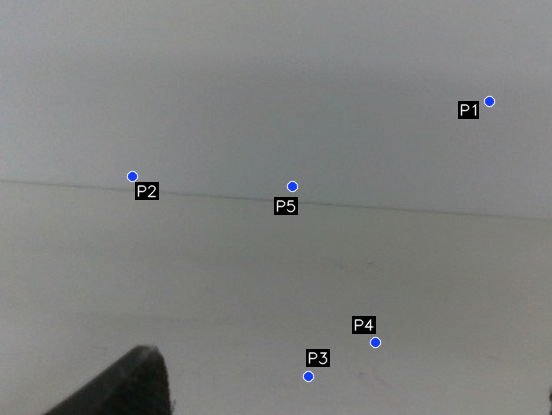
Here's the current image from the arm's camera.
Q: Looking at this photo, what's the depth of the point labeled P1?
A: 61.1 cm.
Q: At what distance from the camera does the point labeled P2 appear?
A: 74.5 cm.
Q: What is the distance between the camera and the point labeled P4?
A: 58.0 cm.
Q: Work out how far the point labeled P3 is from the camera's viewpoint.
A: 55.8 cm.
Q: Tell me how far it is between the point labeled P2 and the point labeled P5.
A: 18.4 cm.
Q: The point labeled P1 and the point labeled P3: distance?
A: 31.5 cm.
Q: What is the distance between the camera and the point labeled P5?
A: 72.1 cm.
